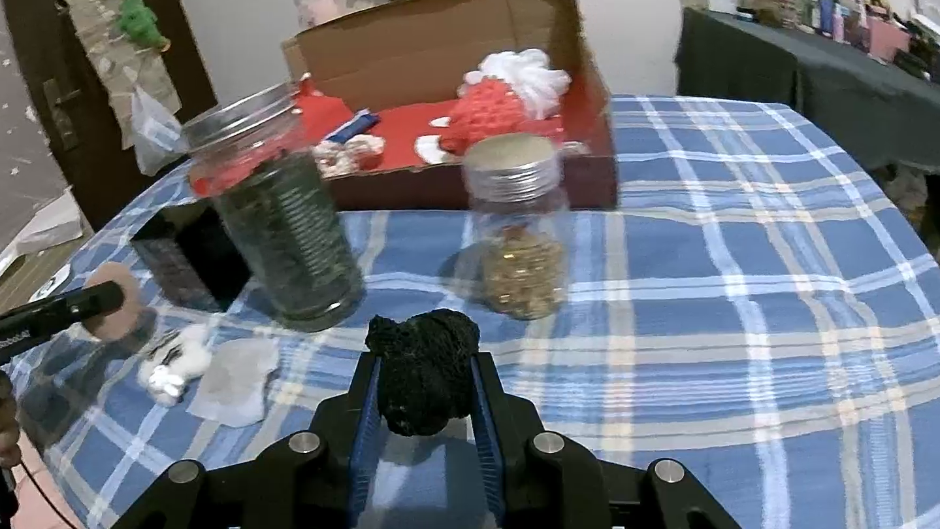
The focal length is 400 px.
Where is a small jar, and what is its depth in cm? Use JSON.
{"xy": [515, 174], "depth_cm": 14.9}
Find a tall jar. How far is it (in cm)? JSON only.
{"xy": [249, 150], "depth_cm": 15.9}
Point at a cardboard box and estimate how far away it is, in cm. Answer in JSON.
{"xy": [409, 50], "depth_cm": 45.1}
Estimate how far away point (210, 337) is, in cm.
23.0
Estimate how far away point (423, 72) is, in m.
0.466
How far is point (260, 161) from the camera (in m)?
0.164
